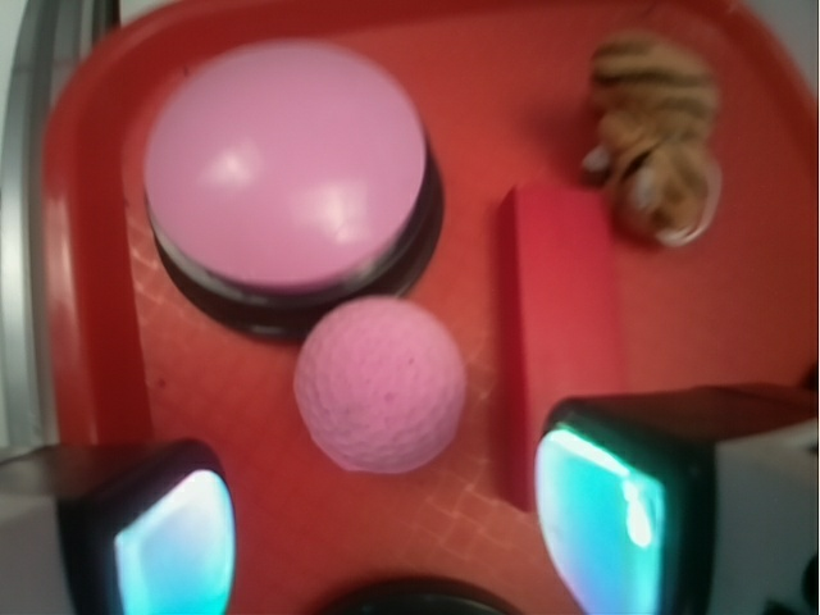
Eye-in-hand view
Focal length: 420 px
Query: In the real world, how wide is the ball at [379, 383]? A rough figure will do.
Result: approx. 0.04 metres
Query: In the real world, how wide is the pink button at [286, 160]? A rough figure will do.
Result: approx. 0.07 metres
